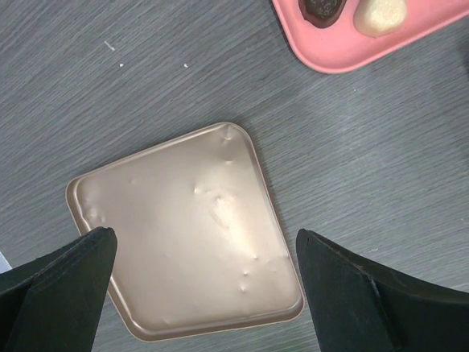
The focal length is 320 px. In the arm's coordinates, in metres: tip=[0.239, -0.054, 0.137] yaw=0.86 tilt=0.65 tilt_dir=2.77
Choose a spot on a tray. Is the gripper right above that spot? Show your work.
Tray: pixel (203, 266)
Where the gripper would land: (241, 179)
Error right in the image ≈ -0.034 m
Error up in the image ≈ -0.086 m
Image right, in the arm's axes = (cos(yaw), sin(yaw)) = (cos(0.86), sin(0.86)) = (0.652, 0.758)
Image up, in the arm's axes = (-sin(yaw), cos(yaw)) = (-0.758, 0.652)
Move = error right × image right + error up × image up = -0.034 × (0.652, 0.758) + (-0.086) × (-0.758, 0.652) = (0.043, -0.082) m
Target = tip + move = (0.239, -0.054) + (0.043, -0.082) = (0.282, -0.136) m
Distance to move = √(0.043² + (-0.082)²) = 0.093 m
Lined up (within 0.02 m)? 0.093 ≥ 0.02, so no
